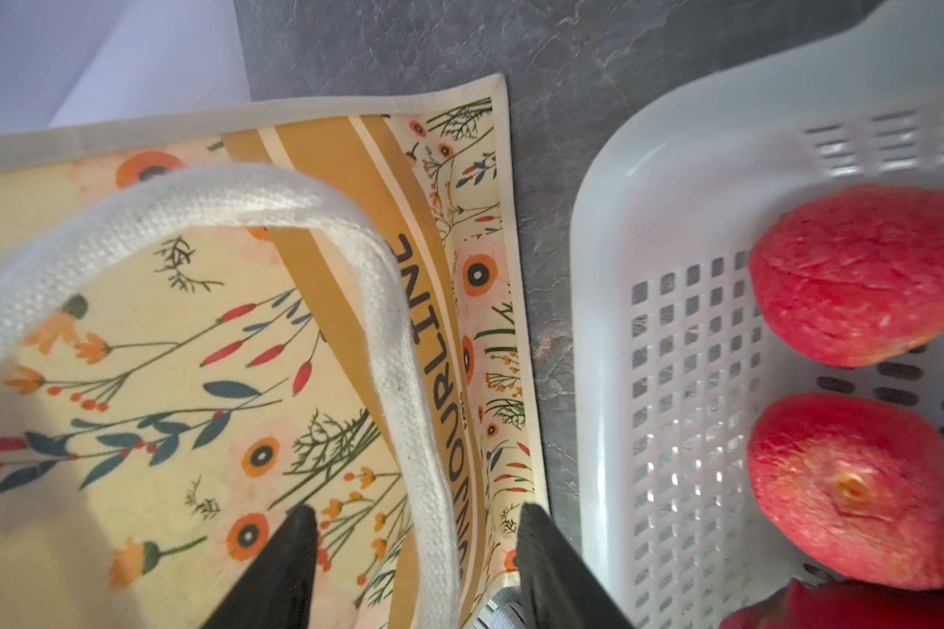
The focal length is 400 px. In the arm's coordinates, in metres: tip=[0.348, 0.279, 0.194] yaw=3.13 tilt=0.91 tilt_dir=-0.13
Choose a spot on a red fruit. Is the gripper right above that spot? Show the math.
Red fruit: at (859, 479)
Spot straight below the gripper: (583, 401)
Gap right in the image ≈ 0.066 m
Gap up in the image ≈ -0.014 m
Image right, in the arm's axes = (cos(yaw), sin(yaw)) = (cos(3.13), sin(3.13)) = (-1.000, 0.012)
Image up, in the arm's axes = (-sin(yaw), cos(yaw)) = (-0.012, -1.000)
Move = gap right * image right + gap up * image up = 0.066 * (-1.000, 0.012) + (-0.014) * (-0.012, -1.000) = (-0.066, 0.015) m
Goal = tip + move = (0.348, 0.279) + (-0.066, 0.015) = (0.282, 0.294) m
Distance to move = sqrt((-0.066)^2 + 0.015^2) = 0.068 m
Lined up (within 0.02 m)? 0.068 >= 0.02, so no
